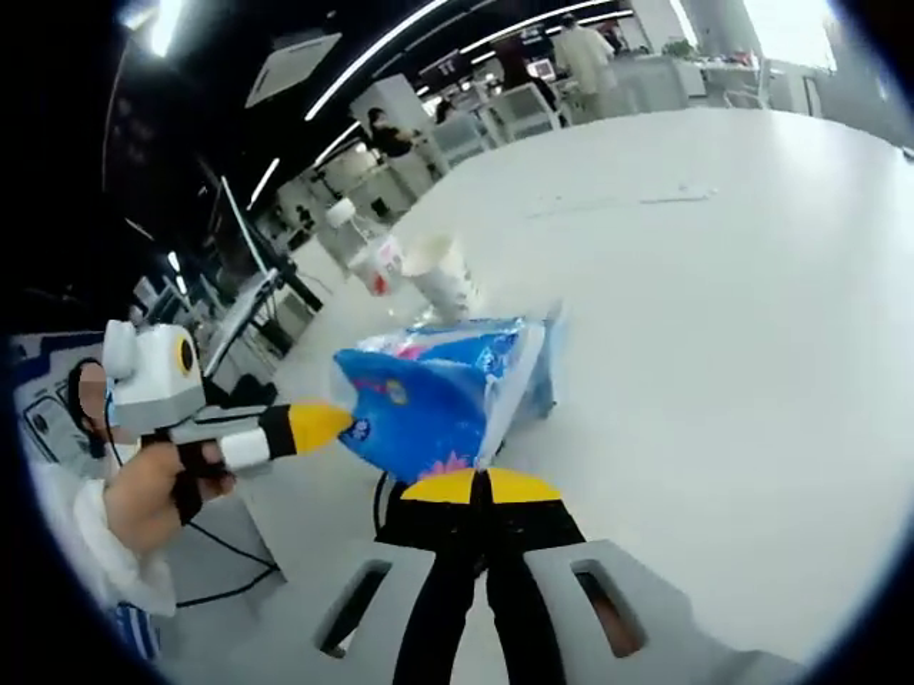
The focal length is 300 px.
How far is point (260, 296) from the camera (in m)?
0.507
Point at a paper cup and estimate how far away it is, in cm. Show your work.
Position in the image: (436, 270)
Endpoints: (420, 292), (467, 268)
Size in pixels = sqrt((467 - 420)**2 + (292 - 268)**2) = 53 px
True size ~ 5.5 cm
Depth = focal length * true size / size in pixels = 300 * 5.5 / 53 = 31.1 cm
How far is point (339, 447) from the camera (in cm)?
30.0
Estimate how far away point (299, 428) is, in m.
0.163
